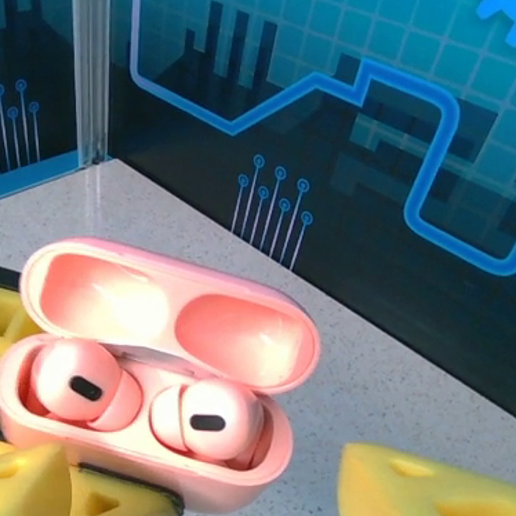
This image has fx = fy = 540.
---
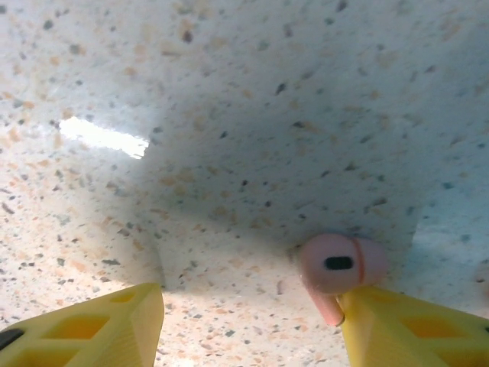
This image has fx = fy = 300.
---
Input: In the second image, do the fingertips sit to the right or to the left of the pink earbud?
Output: Left
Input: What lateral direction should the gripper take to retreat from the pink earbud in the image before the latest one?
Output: Right
